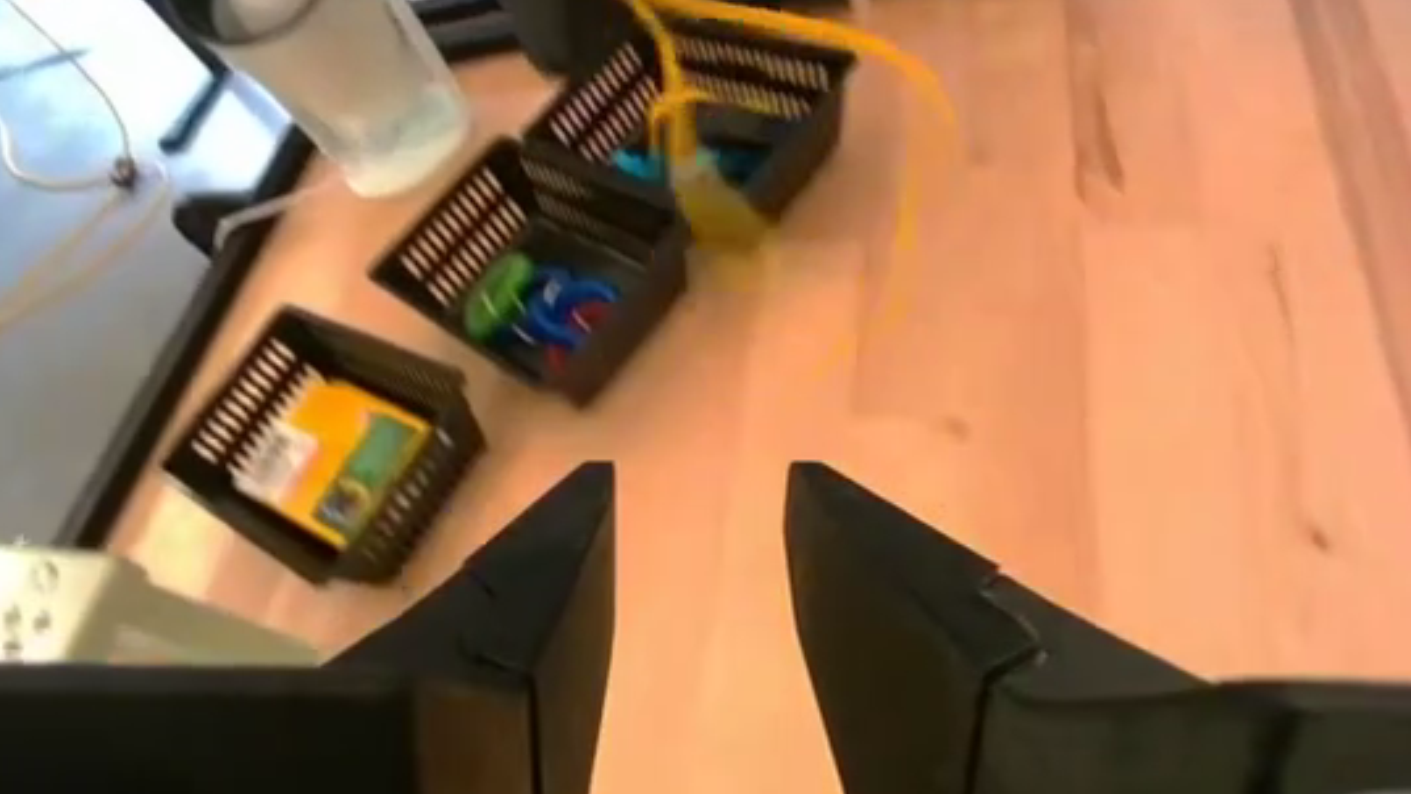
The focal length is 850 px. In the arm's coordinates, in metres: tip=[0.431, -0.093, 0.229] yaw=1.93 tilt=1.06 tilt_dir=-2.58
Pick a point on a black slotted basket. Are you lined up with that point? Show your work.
Black slotted basket: pixel (744, 67)
Going straight down, the gripper lands: below the image
Gap right in the image ≈ -0.003 m
Gap up in the image ≈ 0.365 m
Image right, in the arm's axes = (cos(yaw), sin(yaw)) = (cos(1.93), sin(1.93)) = (-0.352, 0.936)
Image up, in the arm's axes = (-sin(yaw), cos(yaw)) = (-0.936, -0.352)
Move = gap right · image right + gap up · image up = -0.003 · (-0.352, 0.936) + 0.365 · (-0.936, -0.352) = (-0.341, -0.131) m
Goal = tip + move = (0.431, -0.093) + (-0.341, -0.131) = (0.090, -0.224) m
Distance to move = √((-0.341)² + (-0.131)²) = 0.365 m
Lined up (within 0.02 m)? 0.365 ≥ 0.02, so no
